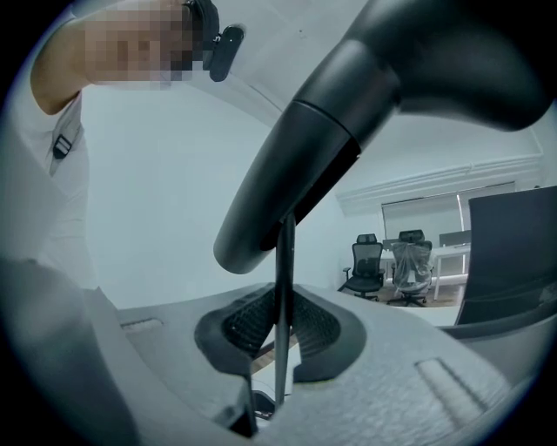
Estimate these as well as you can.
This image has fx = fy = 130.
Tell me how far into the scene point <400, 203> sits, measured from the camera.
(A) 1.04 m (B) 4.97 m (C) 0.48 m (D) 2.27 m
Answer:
D
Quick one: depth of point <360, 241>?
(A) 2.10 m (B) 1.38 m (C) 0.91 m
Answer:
A
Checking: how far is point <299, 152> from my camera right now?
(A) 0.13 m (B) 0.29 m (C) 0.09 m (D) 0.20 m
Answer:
C
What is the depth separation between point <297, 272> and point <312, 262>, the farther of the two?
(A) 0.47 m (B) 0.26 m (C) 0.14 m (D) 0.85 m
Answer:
B
